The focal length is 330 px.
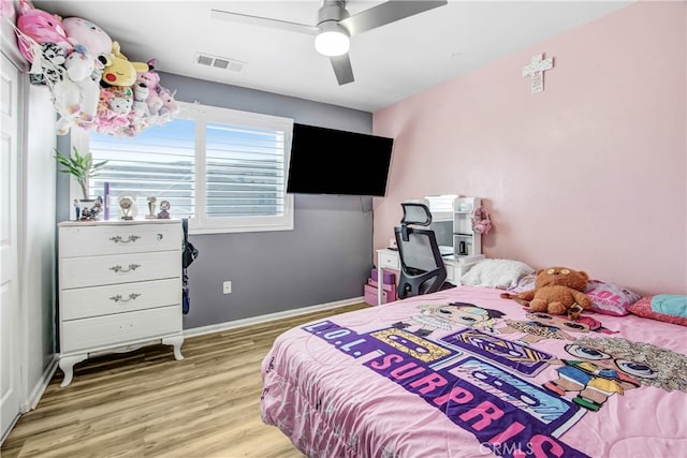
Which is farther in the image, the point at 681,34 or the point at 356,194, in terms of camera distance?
the point at 356,194

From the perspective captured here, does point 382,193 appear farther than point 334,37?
Yes

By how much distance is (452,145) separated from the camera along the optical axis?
3232 mm

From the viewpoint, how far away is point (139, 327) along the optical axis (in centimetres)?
241

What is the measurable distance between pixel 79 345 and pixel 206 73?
7.89ft

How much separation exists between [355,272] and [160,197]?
7.65 ft

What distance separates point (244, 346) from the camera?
9.36 feet

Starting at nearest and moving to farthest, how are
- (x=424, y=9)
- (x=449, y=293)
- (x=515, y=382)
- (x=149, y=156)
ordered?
(x=515, y=382) < (x=424, y=9) < (x=449, y=293) < (x=149, y=156)

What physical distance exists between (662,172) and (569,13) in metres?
1.17

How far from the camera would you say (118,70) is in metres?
2.14

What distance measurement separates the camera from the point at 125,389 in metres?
2.18

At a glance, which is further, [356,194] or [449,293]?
[356,194]

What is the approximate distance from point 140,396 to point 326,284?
85.0 inches

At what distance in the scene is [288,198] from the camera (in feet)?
11.7

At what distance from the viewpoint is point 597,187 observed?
2230 mm

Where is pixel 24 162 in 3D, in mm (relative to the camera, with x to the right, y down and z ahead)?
(-1816, -379, 1849)

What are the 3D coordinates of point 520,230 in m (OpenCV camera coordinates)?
(1.46, 0.01, 2.69)

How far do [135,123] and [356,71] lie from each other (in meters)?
1.88

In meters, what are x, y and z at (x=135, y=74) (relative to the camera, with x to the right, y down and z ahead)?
(-1.44, -1.07, 2.25)

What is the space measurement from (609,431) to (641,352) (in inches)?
28.7

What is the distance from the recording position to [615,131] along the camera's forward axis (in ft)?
6.98

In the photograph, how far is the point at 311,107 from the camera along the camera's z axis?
3709 mm

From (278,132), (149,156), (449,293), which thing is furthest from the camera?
(278,132)
